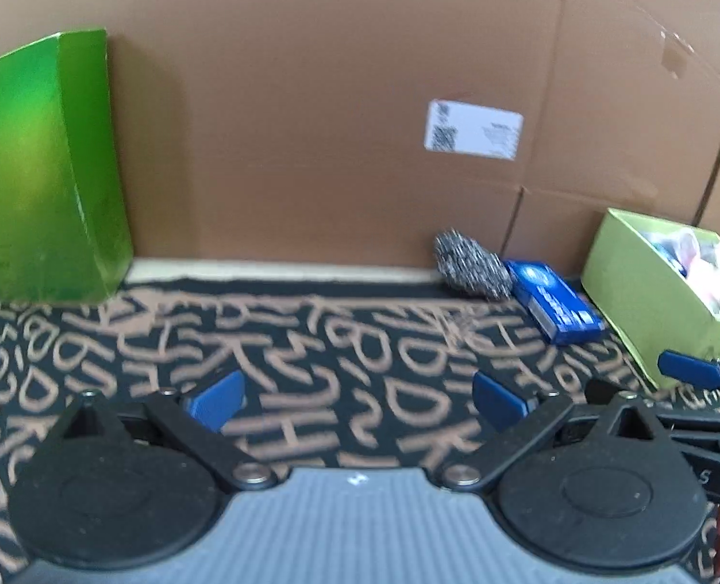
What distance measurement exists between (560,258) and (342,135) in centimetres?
26.4

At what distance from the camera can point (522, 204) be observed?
0.301 meters

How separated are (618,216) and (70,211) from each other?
0.468m

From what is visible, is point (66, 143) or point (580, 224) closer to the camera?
point (66, 143)

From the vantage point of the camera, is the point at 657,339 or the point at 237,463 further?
the point at 657,339

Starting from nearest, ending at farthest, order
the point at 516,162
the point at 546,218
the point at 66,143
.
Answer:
the point at 66,143, the point at 516,162, the point at 546,218

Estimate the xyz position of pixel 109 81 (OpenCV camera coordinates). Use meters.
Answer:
(-0.195, -0.163, 0.191)

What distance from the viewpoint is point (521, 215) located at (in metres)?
0.308

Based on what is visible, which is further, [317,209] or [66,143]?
[317,209]

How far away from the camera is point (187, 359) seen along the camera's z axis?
212mm

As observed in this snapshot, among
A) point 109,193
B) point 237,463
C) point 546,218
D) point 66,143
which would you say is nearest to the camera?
point 237,463

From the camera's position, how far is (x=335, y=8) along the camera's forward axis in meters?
0.189

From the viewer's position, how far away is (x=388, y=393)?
215 mm

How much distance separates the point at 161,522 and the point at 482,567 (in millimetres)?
49

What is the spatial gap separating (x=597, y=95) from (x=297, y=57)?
260 millimetres

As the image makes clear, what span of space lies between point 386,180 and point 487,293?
12.8cm

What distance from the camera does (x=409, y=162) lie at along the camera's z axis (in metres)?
0.270

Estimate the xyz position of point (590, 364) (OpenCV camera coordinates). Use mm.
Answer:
(191, 61, 249)

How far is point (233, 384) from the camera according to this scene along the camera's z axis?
0.118 m

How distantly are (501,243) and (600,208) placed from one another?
12.5cm

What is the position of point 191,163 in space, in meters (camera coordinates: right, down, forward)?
(-0.135, -0.102, 0.250)

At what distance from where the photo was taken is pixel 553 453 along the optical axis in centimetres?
6.3

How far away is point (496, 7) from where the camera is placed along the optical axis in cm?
18.9
